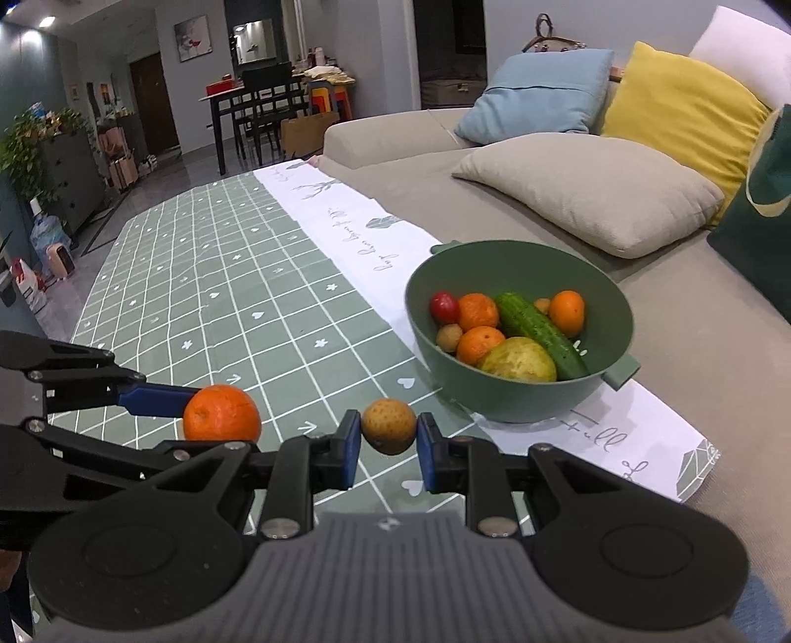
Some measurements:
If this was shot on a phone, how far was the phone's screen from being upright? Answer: Around 39 deg
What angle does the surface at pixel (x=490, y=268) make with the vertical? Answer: Around 21 deg
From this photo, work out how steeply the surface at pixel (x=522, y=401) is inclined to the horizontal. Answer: Around 79 deg
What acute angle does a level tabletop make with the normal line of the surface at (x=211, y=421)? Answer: Around 67 deg
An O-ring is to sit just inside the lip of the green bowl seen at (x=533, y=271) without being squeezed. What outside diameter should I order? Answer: Around 0.19 m
